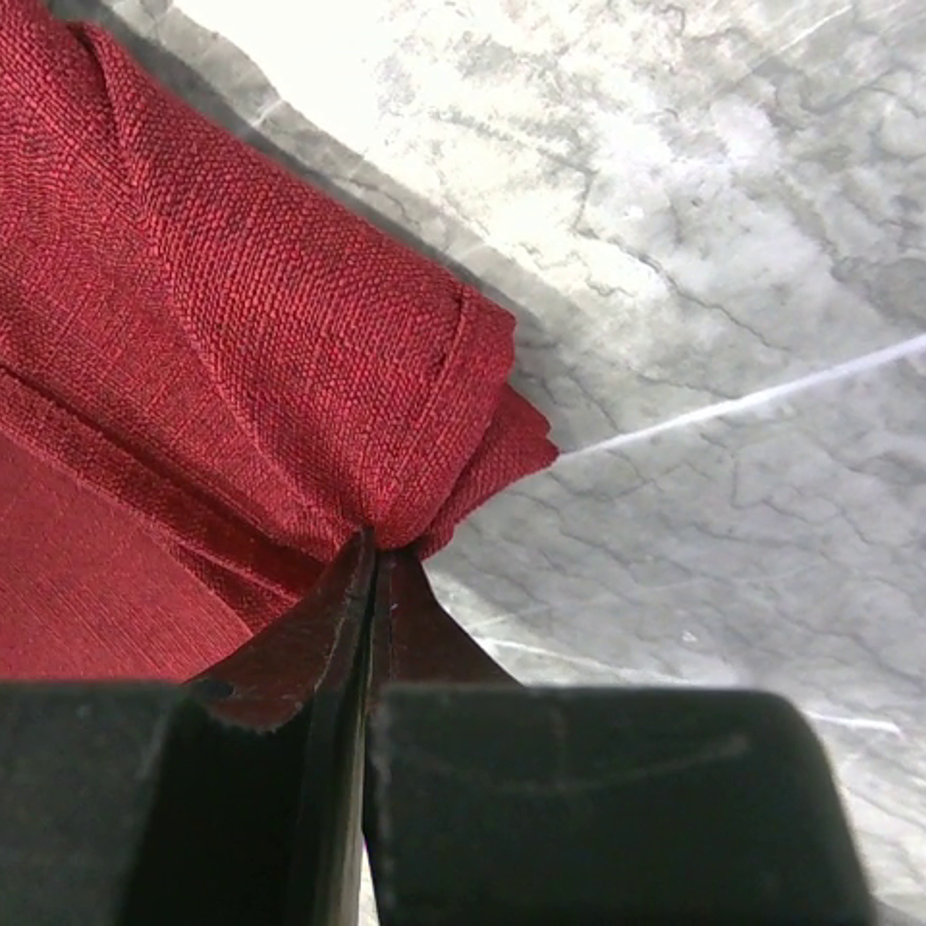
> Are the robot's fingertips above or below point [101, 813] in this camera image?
Above.
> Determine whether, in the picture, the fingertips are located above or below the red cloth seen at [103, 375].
Below.
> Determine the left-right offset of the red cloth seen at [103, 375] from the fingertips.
5 cm to the left.
